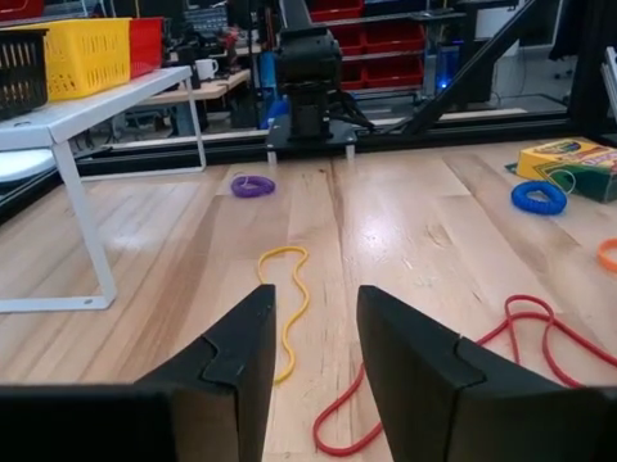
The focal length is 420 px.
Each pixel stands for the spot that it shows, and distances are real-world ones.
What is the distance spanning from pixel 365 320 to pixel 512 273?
247mm

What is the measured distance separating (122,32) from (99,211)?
201 millimetres

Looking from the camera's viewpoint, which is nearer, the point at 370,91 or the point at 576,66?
the point at 576,66

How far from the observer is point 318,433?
199 millimetres

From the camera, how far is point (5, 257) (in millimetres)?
387

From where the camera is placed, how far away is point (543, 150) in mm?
453

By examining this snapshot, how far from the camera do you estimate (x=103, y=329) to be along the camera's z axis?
0.920 feet

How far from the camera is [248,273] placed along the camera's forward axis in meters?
0.330

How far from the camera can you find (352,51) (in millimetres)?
3807

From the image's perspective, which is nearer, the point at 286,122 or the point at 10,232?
the point at 10,232

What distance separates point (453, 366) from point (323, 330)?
0.670ft

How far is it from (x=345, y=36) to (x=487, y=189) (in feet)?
12.314

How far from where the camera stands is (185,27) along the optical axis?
2122 mm

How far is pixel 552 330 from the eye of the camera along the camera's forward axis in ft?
0.827

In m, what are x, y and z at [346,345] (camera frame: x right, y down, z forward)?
(0.022, 0.069, 0.252)

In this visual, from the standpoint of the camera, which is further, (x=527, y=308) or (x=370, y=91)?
(x=370, y=91)

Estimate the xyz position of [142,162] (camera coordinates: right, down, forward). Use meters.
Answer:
(-0.242, -0.100, 0.589)

